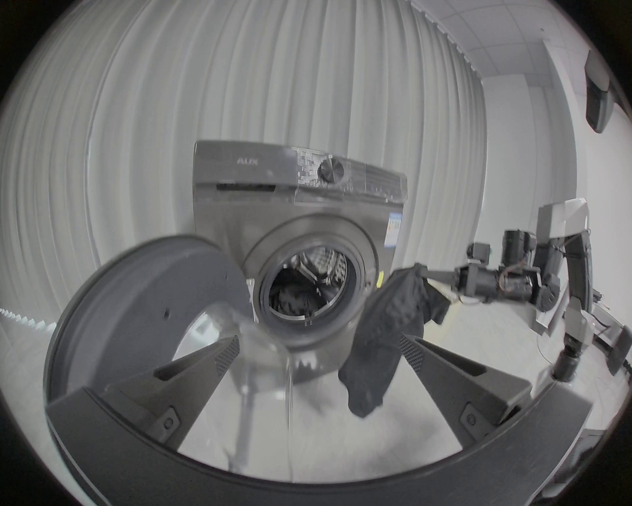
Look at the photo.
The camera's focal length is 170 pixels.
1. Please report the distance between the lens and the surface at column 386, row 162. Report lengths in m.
0.962
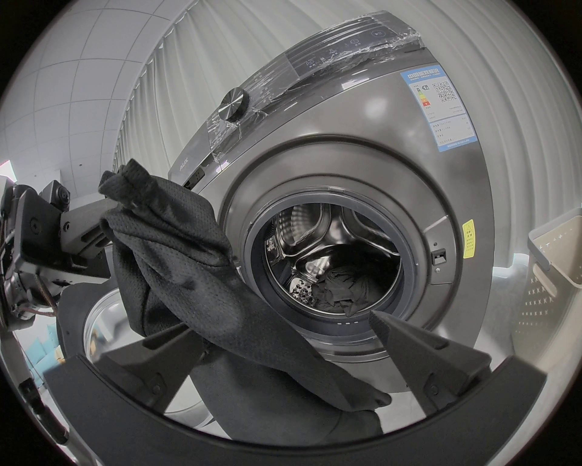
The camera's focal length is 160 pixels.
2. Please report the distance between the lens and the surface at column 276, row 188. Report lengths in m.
0.248
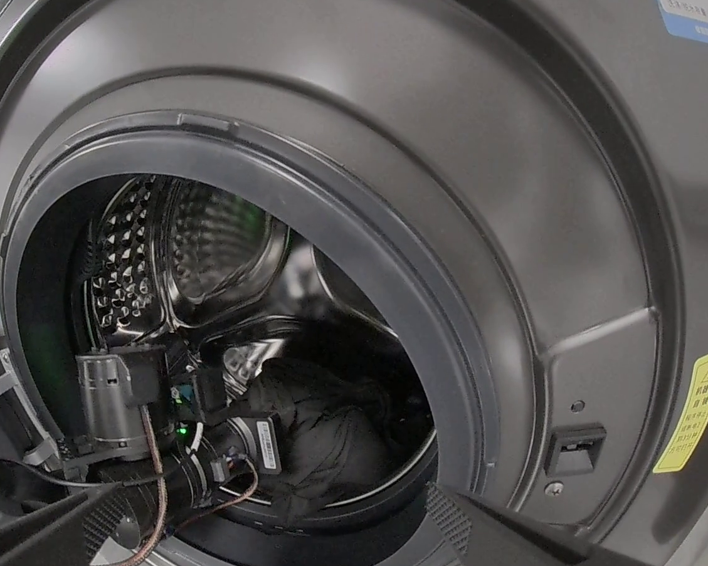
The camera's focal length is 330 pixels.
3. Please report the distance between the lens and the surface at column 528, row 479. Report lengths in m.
0.120
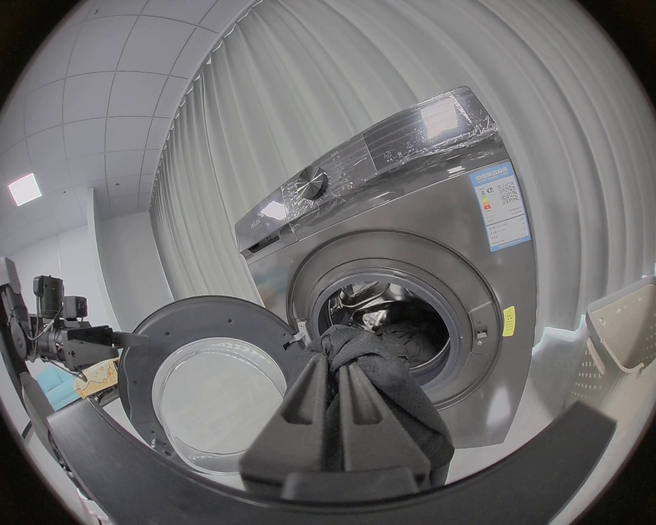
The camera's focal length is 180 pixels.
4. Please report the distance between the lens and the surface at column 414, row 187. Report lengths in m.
0.228
